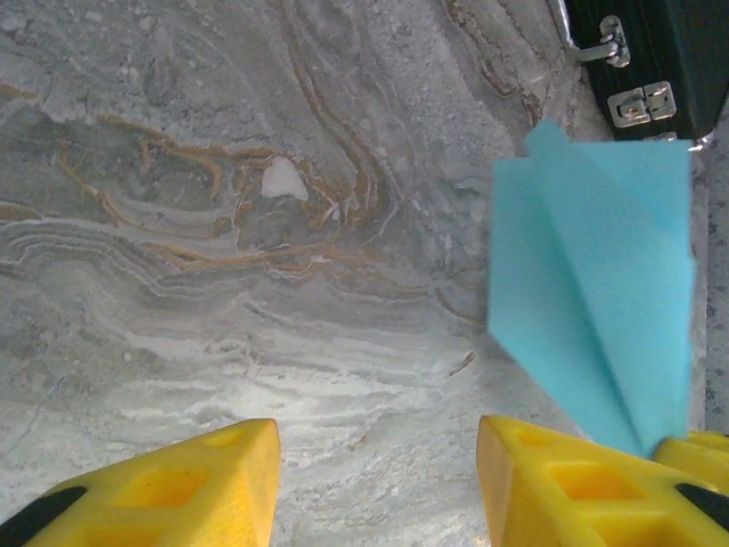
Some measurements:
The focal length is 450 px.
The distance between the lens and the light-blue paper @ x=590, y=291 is 0.22 m.
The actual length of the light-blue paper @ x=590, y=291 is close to 0.15 m.
